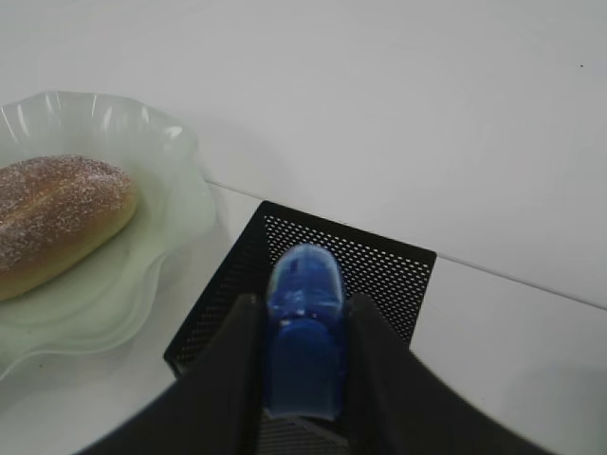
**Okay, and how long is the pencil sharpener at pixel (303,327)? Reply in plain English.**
close to 4.4 centimeters

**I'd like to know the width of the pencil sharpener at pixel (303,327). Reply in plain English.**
I'd say 1.7 centimeters.

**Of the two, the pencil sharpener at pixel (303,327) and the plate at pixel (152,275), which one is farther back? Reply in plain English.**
the plate

